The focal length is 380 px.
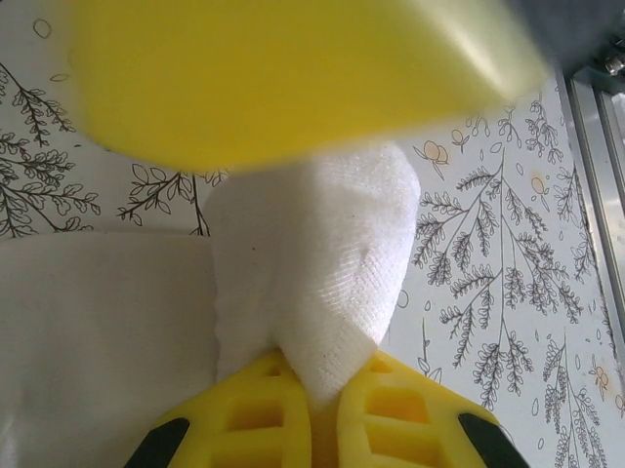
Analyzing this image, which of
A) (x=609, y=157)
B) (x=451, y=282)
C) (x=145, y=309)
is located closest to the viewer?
(x=145, y=309)

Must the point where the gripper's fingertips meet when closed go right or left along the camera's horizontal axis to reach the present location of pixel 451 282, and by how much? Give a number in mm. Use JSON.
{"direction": "right", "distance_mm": 52}

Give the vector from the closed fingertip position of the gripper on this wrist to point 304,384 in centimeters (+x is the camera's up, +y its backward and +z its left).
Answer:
(0.5, 2.0, 0.4)

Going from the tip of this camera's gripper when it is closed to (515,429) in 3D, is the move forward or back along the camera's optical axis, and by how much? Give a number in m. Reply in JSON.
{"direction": "forward", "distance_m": 0.051}

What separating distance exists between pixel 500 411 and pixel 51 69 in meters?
0.191

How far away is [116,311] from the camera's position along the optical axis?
0.325ft

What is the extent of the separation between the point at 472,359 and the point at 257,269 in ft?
0.340

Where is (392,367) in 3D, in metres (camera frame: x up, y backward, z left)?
(-0.028, -0.081, -0.016)

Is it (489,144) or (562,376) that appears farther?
(489,144)

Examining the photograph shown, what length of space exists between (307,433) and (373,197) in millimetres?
45

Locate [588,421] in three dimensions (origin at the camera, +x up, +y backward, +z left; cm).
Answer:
(-8.1, -16.3, -11.8)

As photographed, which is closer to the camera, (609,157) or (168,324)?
(168,324)

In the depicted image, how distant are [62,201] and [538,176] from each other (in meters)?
0.209

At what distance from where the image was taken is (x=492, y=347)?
0.152m

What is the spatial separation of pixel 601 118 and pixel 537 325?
165 mm

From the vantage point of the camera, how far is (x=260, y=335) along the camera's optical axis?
0.085m

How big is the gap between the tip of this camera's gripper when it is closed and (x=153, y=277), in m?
0.053

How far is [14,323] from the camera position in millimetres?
89

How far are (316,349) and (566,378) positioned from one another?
149mm

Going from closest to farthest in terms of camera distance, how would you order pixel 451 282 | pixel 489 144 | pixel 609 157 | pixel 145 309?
pixel 145 309 < pixel 451 282 < pixel 489 144 < pixel 609 157

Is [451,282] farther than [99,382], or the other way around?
[451,282]

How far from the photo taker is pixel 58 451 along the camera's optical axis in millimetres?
84

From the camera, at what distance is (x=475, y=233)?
0.541 ft

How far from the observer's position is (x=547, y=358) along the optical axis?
0.163m

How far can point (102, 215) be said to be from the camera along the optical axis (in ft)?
0.342

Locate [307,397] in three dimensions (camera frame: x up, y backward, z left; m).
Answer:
(-0.031, -0.071, 0.002)

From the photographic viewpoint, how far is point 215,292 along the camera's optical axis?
111 millimetres
